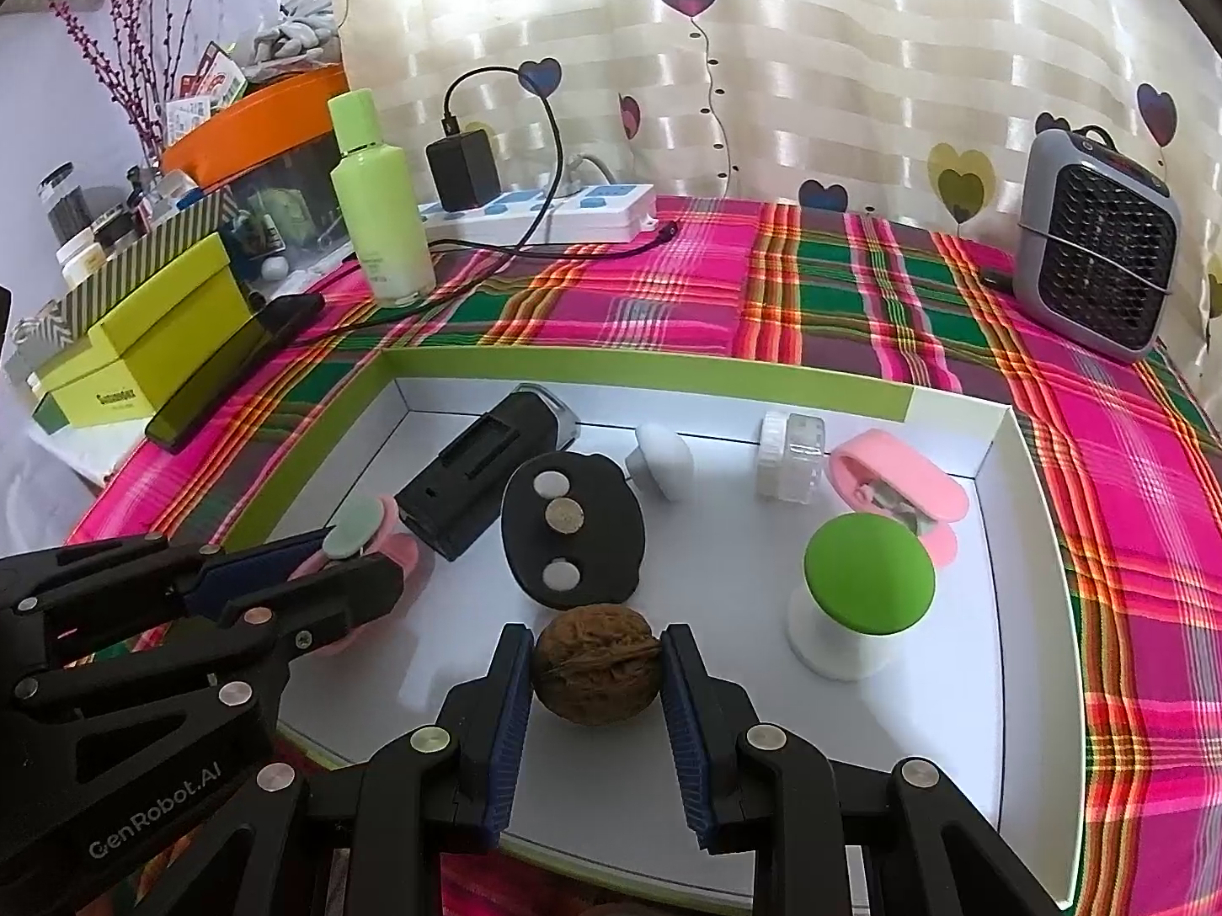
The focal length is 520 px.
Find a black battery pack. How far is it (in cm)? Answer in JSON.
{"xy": [451, 502], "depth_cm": 15.7}
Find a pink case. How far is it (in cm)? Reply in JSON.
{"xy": [872, 456], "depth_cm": 13.9}
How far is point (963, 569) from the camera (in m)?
0.131
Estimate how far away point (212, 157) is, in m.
0.339
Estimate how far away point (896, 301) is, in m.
0.240
